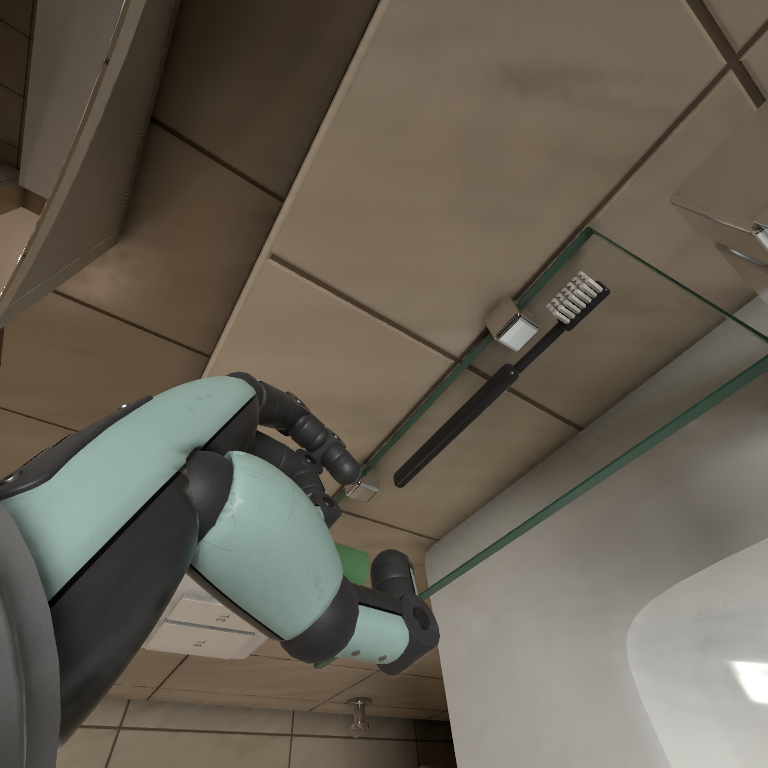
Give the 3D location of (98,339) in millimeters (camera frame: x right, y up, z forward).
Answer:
(-320, 50, 433)

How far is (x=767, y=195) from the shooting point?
13.4 centimetres

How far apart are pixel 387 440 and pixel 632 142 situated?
0.845 feet

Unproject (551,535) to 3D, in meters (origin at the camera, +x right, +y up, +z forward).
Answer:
(0.142, -0.129, 0.328)

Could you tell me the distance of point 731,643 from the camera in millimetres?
255

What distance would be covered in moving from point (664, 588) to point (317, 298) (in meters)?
0.293

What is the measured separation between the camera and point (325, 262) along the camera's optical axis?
23.5 cm

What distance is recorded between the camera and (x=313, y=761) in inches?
31.92

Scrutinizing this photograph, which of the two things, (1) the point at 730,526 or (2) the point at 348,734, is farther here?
(2) the point at 348,734

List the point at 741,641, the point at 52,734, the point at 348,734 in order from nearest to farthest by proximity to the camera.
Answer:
the point at 52,734 < the point at 741,641 < the point at 348,734

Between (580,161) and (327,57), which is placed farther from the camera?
(327,57)

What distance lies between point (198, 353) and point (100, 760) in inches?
29.40

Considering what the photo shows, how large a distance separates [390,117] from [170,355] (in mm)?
376

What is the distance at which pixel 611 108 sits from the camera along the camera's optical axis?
19.7 cm

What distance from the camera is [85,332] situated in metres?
0.426

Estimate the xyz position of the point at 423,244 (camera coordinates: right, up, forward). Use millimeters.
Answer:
(24, 84, 233)

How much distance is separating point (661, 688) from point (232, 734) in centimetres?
87.0

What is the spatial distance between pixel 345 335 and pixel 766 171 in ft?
0.699

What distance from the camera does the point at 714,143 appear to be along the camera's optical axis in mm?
210

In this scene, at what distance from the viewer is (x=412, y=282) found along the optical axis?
24.8cm

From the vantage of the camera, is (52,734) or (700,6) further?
(700,6)

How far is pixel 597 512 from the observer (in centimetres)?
30.3

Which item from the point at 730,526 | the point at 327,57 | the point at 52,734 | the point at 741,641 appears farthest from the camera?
the point at 327,57
